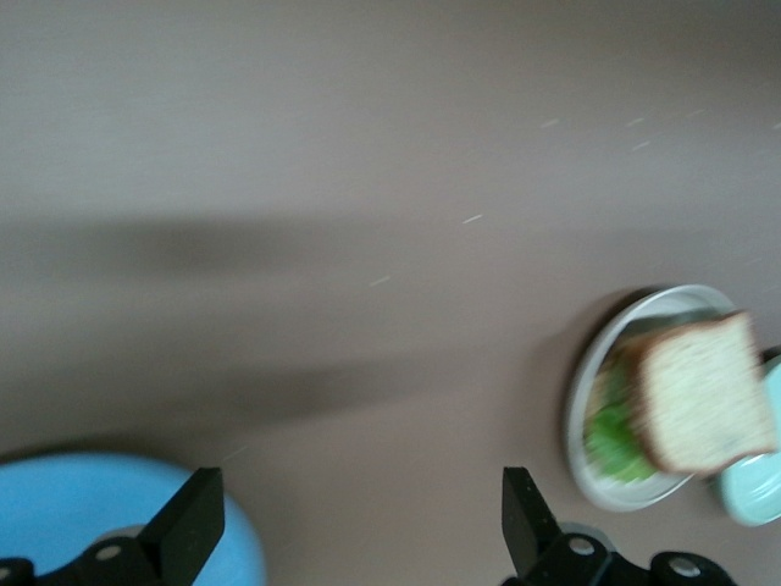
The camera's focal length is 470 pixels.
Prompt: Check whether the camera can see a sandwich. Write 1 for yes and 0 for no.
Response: 1

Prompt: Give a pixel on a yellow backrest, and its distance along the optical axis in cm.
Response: The camera can't see the yellow backrest from here.

